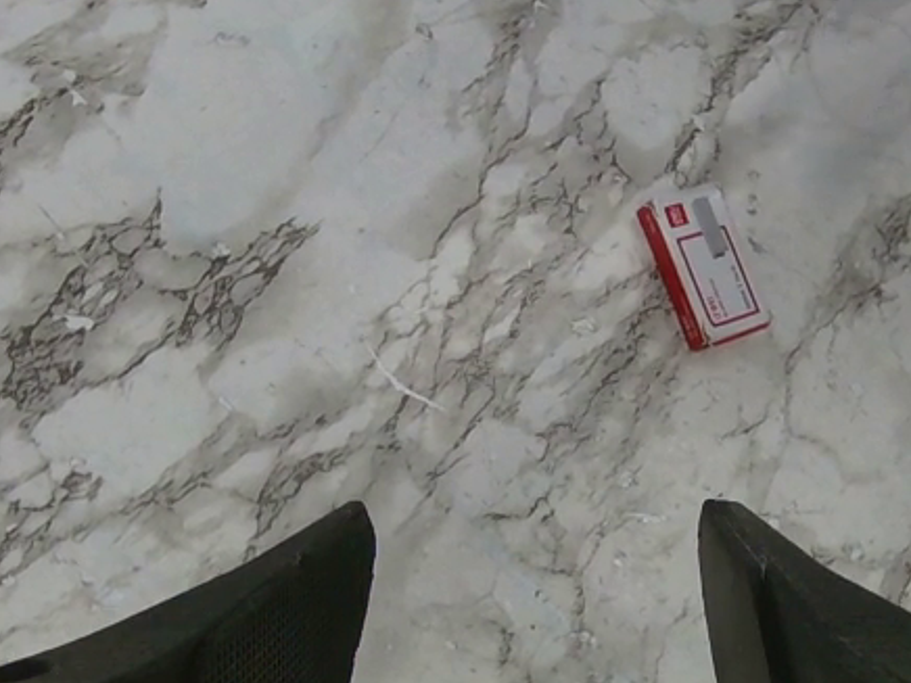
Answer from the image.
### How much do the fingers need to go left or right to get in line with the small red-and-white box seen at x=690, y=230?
right by 2.4 in

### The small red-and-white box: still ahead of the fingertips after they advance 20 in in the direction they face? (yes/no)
no

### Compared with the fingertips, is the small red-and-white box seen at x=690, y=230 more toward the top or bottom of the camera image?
top

